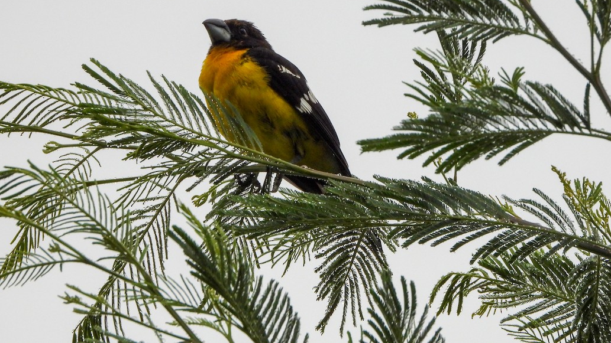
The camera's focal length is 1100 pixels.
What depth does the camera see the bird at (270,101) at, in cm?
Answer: 75.2
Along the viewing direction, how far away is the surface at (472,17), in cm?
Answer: 45.5
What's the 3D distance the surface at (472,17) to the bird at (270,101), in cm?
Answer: 31.4
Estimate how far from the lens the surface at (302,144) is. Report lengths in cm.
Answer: 78.0
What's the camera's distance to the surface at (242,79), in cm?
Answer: 75.6
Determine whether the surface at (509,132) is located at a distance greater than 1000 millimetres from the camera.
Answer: no
